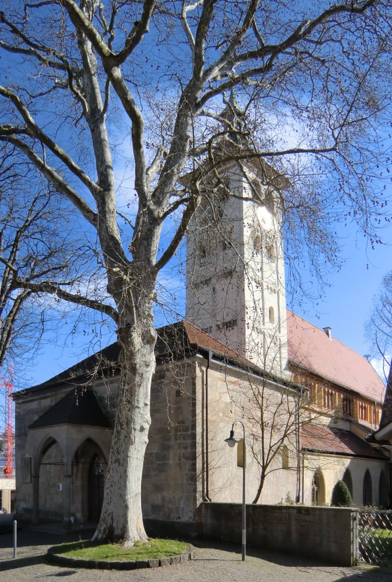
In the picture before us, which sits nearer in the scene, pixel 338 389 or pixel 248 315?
pixel 248 315

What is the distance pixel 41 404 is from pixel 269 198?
14128 millimetres

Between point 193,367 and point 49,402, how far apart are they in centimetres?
847

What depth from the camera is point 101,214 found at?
42.8 feet

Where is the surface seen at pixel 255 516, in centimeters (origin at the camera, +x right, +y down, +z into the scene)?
(146, 550, 1350)

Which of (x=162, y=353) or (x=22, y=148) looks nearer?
(x=22, y=148)

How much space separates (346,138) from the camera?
11.7 metres

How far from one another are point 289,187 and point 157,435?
8.60 m

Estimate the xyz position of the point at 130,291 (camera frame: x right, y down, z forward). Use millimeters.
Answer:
(-1377, 6, 11688)

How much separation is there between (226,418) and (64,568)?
25.5 ft

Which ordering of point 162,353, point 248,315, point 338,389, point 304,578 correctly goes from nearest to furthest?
point 304,578, point 162,353, point 248,315, point 338,389

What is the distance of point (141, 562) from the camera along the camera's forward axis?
406 inches

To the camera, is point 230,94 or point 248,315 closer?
point 230,94

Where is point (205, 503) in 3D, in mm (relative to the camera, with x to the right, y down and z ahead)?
(254, 5806, 15102)

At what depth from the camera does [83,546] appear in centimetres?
1142

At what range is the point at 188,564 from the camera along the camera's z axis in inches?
432

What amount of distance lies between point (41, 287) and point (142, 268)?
251 cm

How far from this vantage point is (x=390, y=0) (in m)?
11.3

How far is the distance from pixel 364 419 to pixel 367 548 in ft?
86.6

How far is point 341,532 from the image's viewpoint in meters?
11.8

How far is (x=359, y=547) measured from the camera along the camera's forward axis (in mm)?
12000

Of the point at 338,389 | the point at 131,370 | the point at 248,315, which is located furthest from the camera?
the point at 338,389

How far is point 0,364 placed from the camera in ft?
54.6
